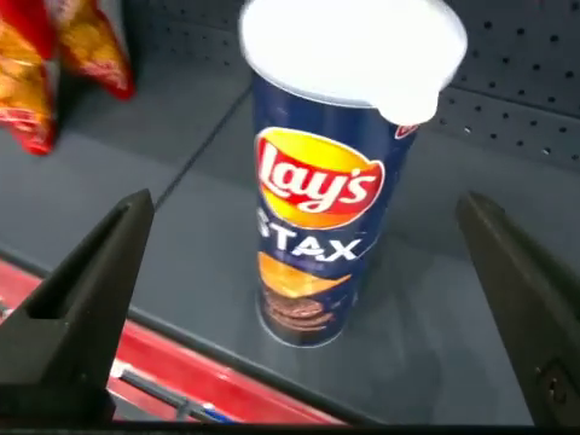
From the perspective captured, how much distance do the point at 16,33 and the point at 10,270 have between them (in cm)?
20.4

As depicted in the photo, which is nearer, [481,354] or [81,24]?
[481,354]

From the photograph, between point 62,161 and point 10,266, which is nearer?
point 10,266

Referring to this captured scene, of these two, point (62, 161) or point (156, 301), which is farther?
point (62, 161)

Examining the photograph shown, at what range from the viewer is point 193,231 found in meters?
0.324

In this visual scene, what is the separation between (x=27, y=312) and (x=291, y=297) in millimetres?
146

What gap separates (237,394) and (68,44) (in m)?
0.360

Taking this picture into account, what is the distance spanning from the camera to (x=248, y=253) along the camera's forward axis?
31.4cm

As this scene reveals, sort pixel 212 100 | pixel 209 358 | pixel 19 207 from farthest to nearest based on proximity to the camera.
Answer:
pixel 212 100, pixel 19 207, pixel 209 358

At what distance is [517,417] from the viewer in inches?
9.77

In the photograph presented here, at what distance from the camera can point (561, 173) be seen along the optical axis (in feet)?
1.287

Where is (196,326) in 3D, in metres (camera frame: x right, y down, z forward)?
(-0.065, 0.077, 0.274)

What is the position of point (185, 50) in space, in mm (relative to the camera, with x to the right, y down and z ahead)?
(-123, -197, 461)

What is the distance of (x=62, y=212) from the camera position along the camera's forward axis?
0.325 meters

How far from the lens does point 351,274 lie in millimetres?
187

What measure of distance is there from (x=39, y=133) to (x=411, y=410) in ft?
1.280

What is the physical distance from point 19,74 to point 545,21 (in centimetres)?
45.1

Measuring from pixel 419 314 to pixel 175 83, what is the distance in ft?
1.149

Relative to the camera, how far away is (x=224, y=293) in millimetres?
292

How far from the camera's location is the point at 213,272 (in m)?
0.301

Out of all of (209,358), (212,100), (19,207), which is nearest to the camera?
(209,358)

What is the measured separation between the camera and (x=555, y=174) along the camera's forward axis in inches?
15.35

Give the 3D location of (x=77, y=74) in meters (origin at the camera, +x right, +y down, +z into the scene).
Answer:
(-0.244, -0.165, 0.444)
